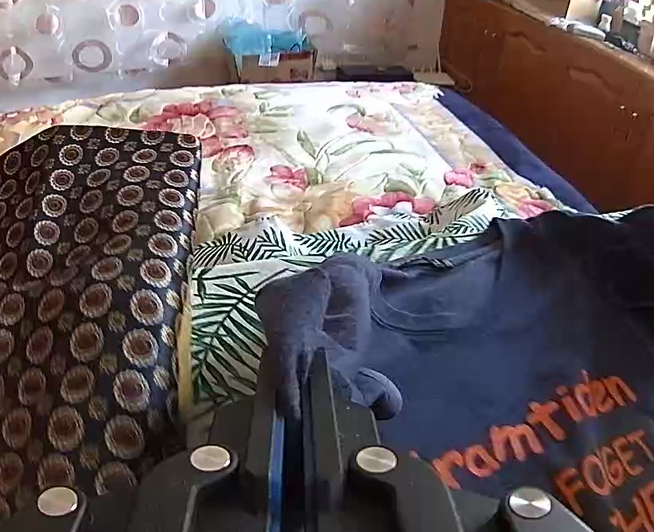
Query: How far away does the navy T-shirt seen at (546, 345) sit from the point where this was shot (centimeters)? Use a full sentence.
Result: The z-distance from the camera to the navy T-shirt seen at (546, 345) is 31.1 cm.
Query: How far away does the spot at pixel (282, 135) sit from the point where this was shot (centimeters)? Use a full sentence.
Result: The z-distance from the camera to the spot at pixel (282, 135) is 110.8 cm.
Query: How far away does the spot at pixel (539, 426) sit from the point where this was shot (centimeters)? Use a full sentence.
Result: The z-distance from the camera to the spot at pixel (539, 426) is 26.4 cm.
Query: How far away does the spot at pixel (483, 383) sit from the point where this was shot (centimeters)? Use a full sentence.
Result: The z-distance from the camera to the spot at pixel (483, 383) is 29.0 cm.
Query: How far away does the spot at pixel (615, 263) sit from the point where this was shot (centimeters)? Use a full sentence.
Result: The z-distance from the camera to the spot at pixel (615, 263) is 36.1 cm.
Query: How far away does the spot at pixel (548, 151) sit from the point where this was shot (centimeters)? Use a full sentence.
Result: The z-distance from the camera to the spot at pixel (548, 151) is 163.4 cm.
